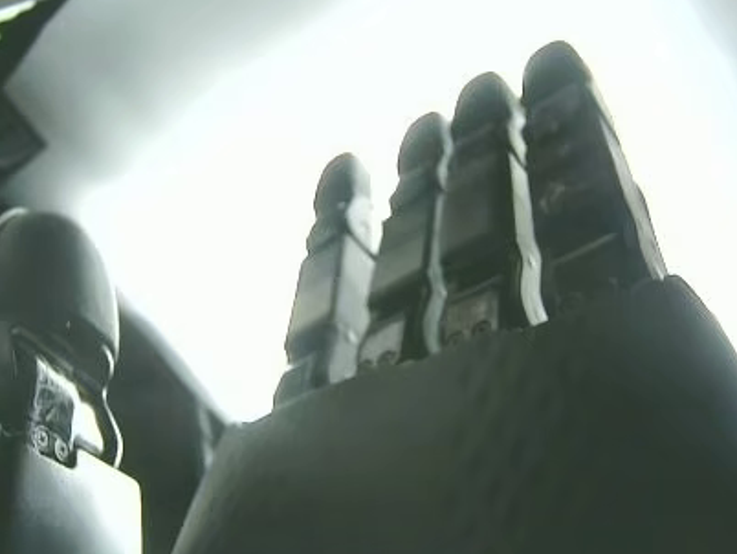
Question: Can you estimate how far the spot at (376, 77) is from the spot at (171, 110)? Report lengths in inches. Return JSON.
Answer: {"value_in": 6.7}

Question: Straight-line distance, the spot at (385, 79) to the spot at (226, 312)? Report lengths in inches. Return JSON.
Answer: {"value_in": 11.3}

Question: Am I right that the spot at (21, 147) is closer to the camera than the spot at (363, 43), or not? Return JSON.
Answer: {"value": false}

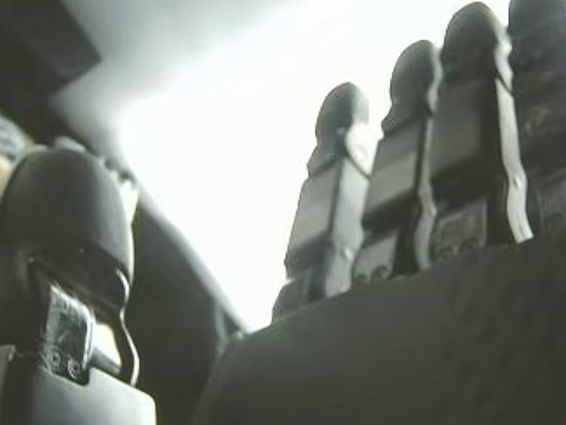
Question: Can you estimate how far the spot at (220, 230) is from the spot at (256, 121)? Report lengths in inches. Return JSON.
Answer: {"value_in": 6.2}

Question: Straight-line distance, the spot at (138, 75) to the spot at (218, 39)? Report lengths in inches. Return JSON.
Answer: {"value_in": 4.0}

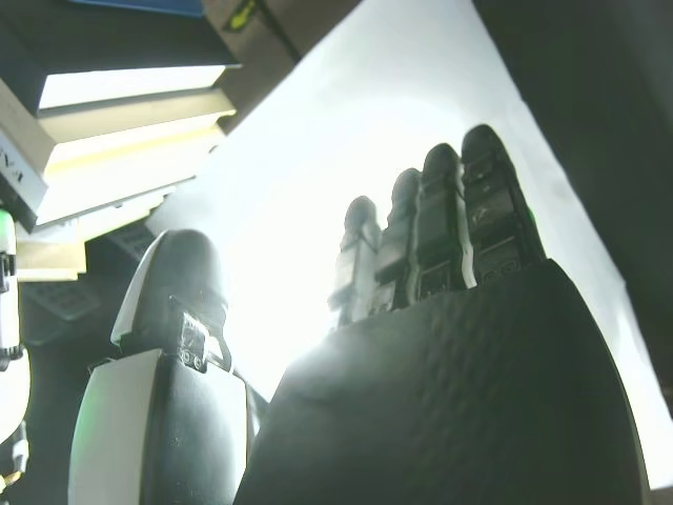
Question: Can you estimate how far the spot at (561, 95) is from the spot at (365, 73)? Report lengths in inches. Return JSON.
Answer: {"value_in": 8.6}

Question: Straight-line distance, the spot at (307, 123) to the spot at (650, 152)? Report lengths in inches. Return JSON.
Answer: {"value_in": 15.6}

